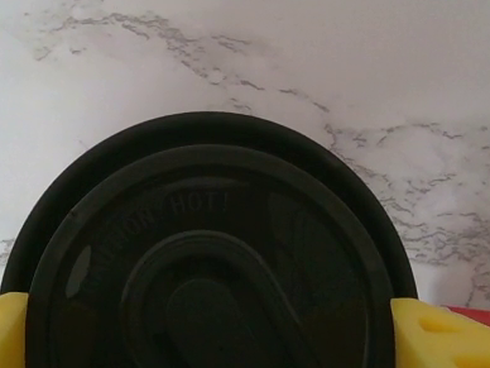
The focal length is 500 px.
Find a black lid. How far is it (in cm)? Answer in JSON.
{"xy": [209, 285], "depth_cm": 9.0}
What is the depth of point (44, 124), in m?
0.201
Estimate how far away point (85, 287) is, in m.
0.091
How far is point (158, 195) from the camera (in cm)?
9.5
